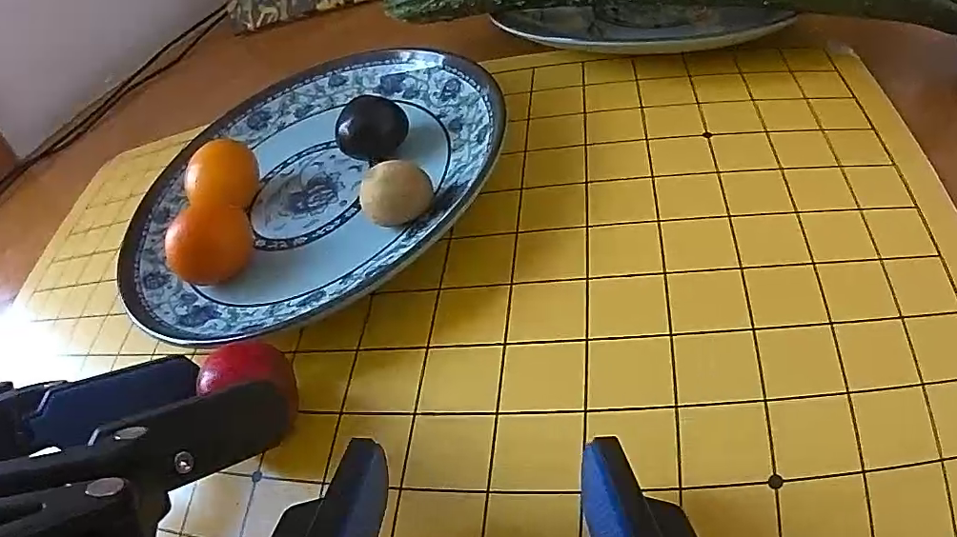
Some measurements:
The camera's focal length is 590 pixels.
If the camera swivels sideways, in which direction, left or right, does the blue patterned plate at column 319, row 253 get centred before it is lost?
Left.

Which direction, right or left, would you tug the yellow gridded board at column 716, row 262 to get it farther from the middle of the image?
Right.

